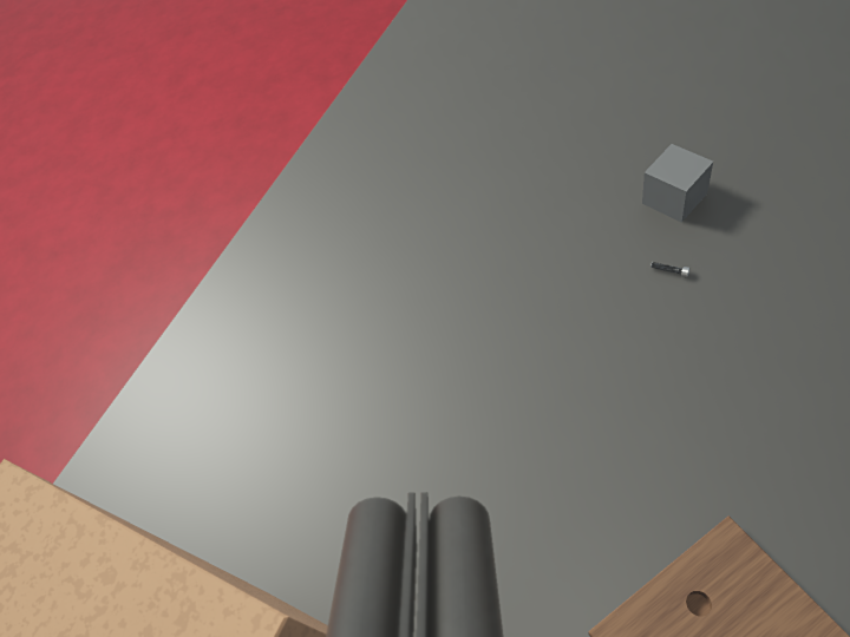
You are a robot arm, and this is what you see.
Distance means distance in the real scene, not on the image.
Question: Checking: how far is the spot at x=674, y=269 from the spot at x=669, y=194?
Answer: About 0.058 meters

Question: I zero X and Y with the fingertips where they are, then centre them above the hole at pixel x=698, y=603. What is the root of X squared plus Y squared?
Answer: About 0.096 meters

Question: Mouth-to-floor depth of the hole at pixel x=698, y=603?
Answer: About 0.008 meters

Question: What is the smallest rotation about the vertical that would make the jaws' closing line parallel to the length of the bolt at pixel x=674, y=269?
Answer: About 25 deg

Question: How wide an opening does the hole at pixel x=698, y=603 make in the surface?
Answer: About 0.013 meters

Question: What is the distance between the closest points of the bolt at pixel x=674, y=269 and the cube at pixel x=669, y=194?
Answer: About 0.044 meters

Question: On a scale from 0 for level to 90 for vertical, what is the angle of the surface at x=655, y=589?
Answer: About 0 deg

